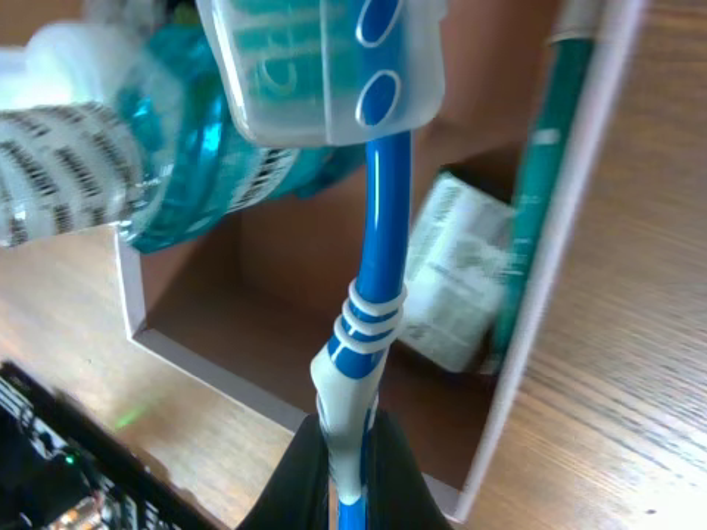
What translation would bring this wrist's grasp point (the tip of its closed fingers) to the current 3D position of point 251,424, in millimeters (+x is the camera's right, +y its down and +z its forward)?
(-79, 95, 289)

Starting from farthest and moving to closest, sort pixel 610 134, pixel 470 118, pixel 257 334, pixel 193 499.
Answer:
pixel 193 499 → pixel 257 334 → pixel 470 118 → pixel 610 134

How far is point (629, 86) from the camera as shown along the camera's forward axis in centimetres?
18.6

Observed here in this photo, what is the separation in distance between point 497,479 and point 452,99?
0.212 m

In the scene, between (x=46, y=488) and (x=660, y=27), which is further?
(x=46, y=488)

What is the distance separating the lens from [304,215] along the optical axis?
28.1cm

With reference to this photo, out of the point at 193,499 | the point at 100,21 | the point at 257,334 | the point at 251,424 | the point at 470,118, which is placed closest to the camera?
the point at 100,21

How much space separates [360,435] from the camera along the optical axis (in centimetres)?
8.6

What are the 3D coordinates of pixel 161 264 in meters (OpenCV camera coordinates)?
(-0.106, 0.000, 0.258)

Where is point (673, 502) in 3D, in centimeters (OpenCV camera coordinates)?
(15.2, 11.3, 23.2)

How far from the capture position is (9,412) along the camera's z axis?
24.79 inches

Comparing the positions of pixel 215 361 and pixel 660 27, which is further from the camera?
pixel 215 361

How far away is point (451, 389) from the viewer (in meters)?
0.249

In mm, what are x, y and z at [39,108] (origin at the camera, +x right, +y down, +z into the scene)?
(-78, -39, 114)

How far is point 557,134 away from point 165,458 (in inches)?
18.60

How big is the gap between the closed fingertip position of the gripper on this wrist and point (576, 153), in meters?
0.094

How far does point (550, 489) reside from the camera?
0.264m

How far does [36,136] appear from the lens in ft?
0.345

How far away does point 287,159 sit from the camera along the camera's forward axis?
18.1 centimetres

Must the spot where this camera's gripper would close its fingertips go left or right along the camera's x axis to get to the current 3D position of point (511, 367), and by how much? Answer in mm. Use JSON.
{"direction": "right", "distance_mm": 55}

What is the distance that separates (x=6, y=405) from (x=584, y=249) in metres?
0.729

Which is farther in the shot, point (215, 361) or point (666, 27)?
point (215, 361)

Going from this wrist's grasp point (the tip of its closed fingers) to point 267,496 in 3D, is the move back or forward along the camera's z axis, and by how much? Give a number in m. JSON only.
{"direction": "back", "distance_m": 0.032}

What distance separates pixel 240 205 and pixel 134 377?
0.346m

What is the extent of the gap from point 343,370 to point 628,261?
0.172 m

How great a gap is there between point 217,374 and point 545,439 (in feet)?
0.572

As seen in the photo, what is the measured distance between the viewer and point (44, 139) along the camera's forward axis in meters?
0.106
